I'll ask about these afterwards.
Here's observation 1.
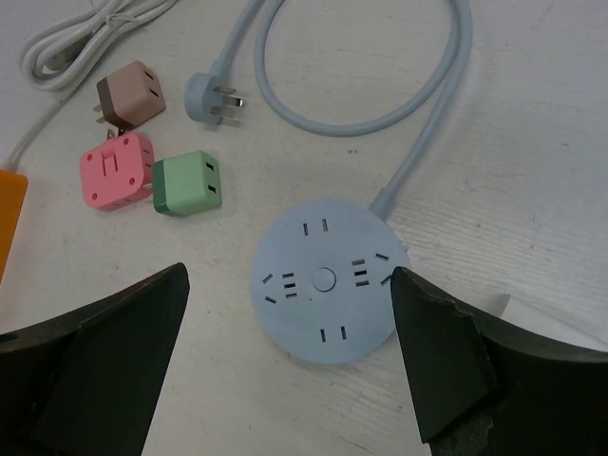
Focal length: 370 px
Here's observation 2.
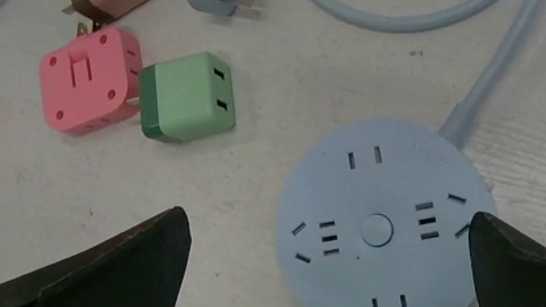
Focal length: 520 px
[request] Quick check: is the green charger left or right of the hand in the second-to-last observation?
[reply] left
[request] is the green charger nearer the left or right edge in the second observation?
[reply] left
